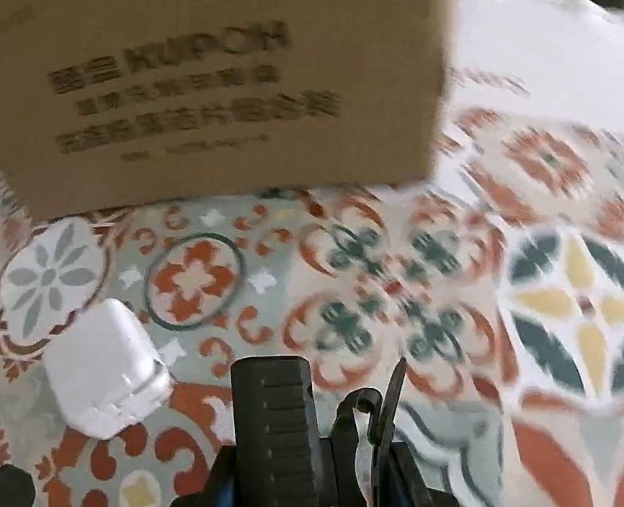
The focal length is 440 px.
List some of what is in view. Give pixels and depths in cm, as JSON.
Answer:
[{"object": "clip", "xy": [283, 482], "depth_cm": 10.0}]

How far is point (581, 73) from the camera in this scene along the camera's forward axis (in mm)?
295

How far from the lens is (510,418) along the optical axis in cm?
15.0

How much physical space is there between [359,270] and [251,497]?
0.119 meters

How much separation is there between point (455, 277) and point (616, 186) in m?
0.133

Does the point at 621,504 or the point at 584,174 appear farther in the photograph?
the point at 584,174

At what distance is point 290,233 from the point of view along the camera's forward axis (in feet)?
0.699

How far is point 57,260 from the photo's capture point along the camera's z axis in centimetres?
22.5

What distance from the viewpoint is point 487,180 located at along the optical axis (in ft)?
0.735

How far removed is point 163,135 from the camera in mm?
191

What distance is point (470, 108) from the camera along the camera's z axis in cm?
26.4

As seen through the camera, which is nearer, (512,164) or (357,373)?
(357,373)

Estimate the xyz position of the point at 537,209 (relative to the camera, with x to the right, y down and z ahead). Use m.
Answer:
(0.116, -0.028, 0.210)

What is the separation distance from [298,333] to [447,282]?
6.8cm

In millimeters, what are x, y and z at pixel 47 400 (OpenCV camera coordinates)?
(-125, 63, 174)

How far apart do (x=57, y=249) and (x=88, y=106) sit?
3.83 inches

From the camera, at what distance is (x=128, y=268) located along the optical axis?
21.2cm

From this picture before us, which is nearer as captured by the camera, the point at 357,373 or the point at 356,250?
the point at 357,373
